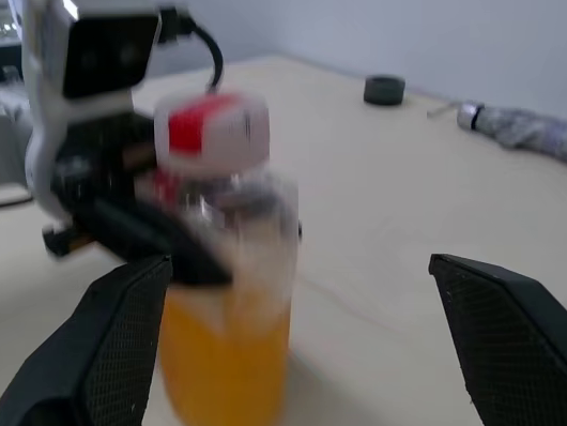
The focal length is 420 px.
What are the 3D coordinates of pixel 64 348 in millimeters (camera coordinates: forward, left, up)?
(61, 33, -21)

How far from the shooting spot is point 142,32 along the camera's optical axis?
0.588ft

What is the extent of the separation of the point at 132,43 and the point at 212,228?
92 millimetres

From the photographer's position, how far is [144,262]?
0.307 feet

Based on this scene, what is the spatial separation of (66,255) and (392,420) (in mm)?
196

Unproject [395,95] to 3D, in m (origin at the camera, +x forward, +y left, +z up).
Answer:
(0.705, -0.182, 0.191)

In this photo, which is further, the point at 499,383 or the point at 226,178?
the point at 226,178

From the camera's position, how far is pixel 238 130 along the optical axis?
14.3cm

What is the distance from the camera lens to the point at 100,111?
194 millimetres

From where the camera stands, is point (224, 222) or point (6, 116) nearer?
point (224, 222)

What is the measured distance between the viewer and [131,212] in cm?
16.3

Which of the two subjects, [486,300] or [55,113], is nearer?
[486,300]

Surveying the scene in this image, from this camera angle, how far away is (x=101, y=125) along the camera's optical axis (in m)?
0.19

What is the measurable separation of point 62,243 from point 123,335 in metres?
0.13

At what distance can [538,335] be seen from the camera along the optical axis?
0.07 m

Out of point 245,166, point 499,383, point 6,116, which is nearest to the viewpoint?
point 499,383

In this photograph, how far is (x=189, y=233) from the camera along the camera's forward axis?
0.501ft

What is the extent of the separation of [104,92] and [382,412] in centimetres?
22.7

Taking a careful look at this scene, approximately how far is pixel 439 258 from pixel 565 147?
21.06 inches

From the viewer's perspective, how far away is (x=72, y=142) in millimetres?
187

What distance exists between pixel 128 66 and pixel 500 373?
0.18 metres

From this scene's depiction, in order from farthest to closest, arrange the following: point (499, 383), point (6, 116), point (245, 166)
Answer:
point (6, 116) → point (245, 166) → point (499, 383)

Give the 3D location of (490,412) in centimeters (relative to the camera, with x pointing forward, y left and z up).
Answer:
(7.9, -3.9, -3.7)
